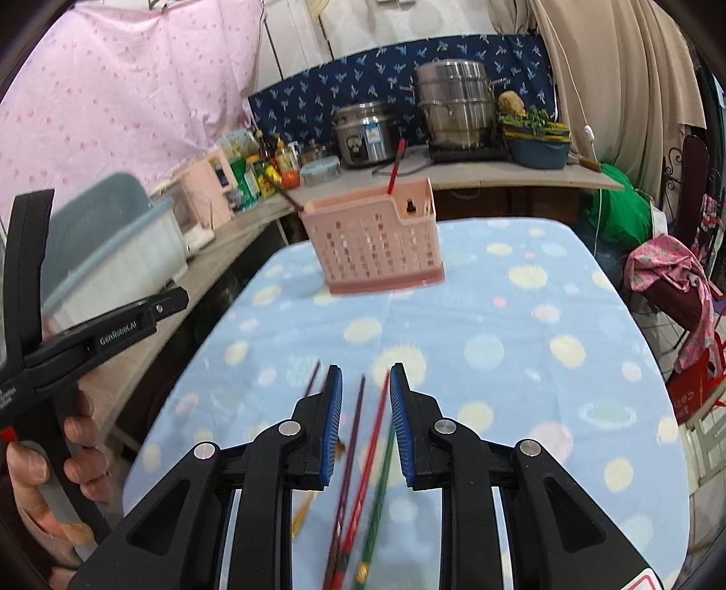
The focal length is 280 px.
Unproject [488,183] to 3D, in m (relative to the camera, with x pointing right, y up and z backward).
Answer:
(0.330, 0.325, -0.650)

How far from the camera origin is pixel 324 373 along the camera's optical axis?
1.088 feet

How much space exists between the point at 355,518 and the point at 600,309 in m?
0.378

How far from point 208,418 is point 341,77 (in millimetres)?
1332

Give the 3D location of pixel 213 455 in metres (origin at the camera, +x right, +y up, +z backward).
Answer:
(-0.041, -0.041, -0.060)

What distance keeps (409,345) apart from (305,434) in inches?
10.49

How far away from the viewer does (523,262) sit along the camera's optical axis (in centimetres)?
39.3

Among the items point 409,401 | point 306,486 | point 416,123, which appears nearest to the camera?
point 306,486

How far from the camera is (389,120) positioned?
2.892 feet

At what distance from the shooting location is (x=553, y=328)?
0.927 ft

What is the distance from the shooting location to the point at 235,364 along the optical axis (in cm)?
38.2

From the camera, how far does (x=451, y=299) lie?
0.374m

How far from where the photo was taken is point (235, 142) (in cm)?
104.7

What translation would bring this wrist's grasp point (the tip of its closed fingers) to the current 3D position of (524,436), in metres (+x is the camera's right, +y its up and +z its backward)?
(0.144, -0.083, -0.076)

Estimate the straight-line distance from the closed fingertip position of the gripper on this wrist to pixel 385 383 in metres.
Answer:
0.179

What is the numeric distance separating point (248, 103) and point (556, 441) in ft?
5.388

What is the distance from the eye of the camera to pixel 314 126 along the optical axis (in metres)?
1.155

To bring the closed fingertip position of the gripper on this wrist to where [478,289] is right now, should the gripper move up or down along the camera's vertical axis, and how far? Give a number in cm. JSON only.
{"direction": "up", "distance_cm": 5.8}

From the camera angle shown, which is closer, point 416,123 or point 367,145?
point 367,145

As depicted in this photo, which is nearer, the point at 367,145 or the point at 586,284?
the point at 586,284

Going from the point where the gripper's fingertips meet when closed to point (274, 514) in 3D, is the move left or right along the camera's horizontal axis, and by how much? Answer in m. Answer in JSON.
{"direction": "left", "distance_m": 0.020}

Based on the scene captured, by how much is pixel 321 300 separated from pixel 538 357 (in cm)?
32.9

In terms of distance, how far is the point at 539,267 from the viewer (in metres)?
0.373

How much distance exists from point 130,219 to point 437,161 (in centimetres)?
95.7

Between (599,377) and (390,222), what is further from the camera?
(390,222)

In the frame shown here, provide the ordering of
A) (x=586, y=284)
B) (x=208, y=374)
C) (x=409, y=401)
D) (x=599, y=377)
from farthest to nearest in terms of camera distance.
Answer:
(x=208, y=374) > (x=586, y=284) > (x=599, y=377) > (x=409, y=401)

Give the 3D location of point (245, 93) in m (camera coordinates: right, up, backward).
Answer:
(-0.598, 1.062, -1.019)
